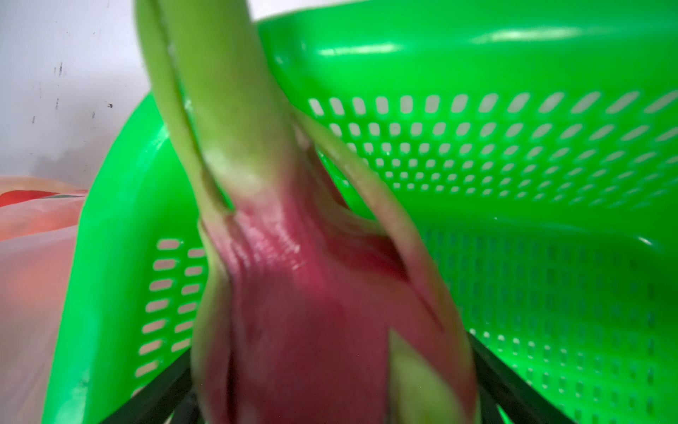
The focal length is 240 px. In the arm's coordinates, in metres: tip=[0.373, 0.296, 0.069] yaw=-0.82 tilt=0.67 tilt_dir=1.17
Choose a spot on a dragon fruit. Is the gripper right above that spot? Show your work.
Dragon fruit: at (274, 340)
Going straight down, the gripper lands at: (365, 310)
Offset right in the image ≈ -0.005 m
Offset up in the image ≈ 0.014 m (as if seen from straight overhead; perspective puts the point's pixel below the landing spot)
Image right, in the arm's axes = (cos(yaw), sin(yaw)) = (cos(-0.82), sin(-0.82)) = (0.682, -0.731)
Image up, in the arm's axes = (-sin(yaw), cos(yaw)) = (0.731, 0.682)
Move = offset right × image right + offset up × image up = -0.005 × (0.682, -0.731) + 0.014 × (0.731, 0.682) = (0.007, 0.013) m
New position = tip + move = (0.373, 0.296) + (0.007, 0.013) = (0.380, 0.309) m
Distance to move = √(0.007² + 0.013²) = 0.015 m
Lined up (within 0.02 m)? 0.015 < 0.02, so yes
